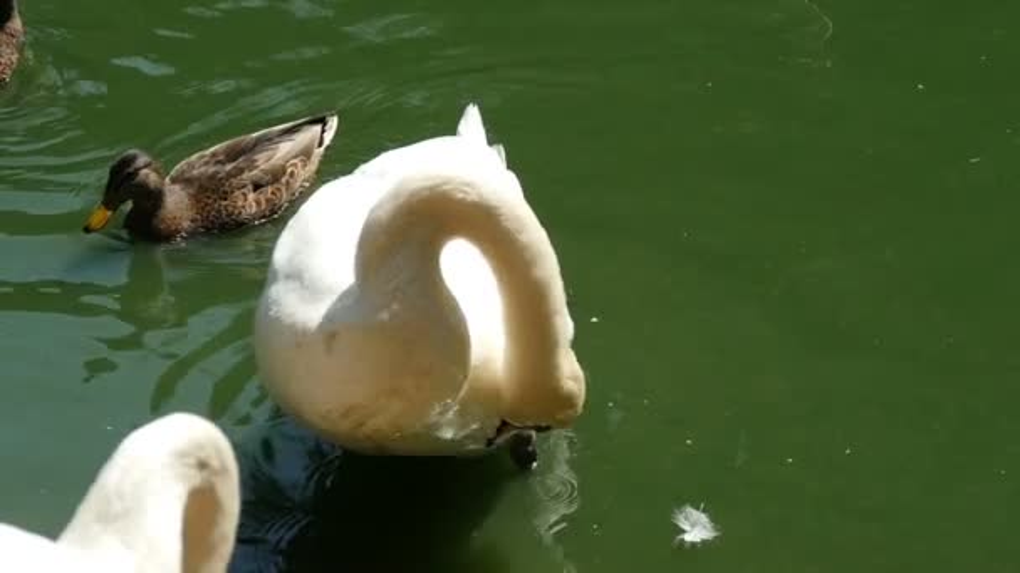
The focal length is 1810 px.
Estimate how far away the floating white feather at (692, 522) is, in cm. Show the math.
Opposite edges: (673, 511), (719, 535)
Physical span ≈ 15.6 cm
Span in the image = sqrt((719 - 673)^2 + (535 - 511)^2) = 52 px
Depth = focal length * physical span / span in the image = 1810 * 15.6 / 52 = 543.0 cm
